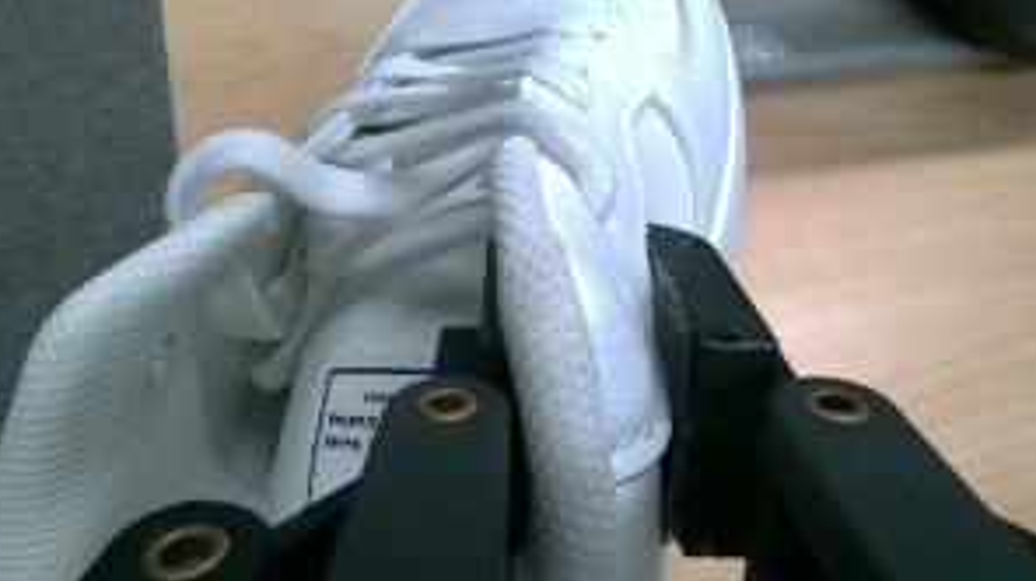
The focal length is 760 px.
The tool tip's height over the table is 11 centimeters.
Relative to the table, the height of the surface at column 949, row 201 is 0 centimeters.
